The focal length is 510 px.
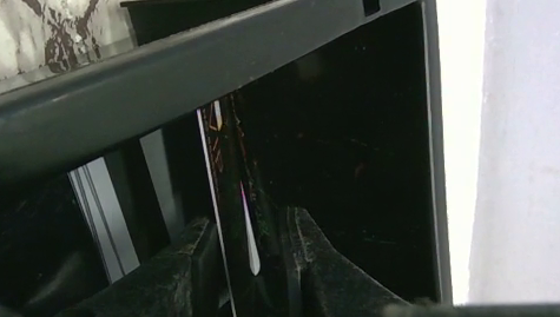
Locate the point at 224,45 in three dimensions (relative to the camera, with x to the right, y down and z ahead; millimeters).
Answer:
(-8, -16, 73)

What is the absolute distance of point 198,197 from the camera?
0.171 metres

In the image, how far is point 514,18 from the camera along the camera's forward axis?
400mm

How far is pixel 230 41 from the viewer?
7.4 centimetres

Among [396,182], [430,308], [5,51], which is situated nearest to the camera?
[430,308]

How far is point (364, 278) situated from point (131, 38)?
0.335 ft

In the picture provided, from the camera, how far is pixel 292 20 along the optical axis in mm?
85

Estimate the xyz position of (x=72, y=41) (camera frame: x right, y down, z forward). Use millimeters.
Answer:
(-56, -32, 137)

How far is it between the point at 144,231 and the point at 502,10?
0.357 meters

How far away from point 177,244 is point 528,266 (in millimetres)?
413

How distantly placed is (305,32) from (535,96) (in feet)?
1.226

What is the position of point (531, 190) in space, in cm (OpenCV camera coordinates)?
(20.8, 2.6, 42.4)

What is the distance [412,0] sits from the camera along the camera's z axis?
118 millimetres

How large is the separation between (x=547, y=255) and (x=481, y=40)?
7.37 inches

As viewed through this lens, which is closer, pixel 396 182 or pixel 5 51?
pixel 5 51

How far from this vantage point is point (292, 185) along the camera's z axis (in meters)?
0.176

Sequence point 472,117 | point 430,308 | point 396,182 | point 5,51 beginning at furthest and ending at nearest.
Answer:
point 472,117
point 396,182
point 5,51
point 430,308

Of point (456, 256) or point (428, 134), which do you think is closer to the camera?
point (428, 134)

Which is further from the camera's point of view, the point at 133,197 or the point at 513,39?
the point at 513,39

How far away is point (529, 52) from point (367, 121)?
31.3cm

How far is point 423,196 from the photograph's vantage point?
146mm

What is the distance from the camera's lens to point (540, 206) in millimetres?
422

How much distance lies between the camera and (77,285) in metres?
0.145
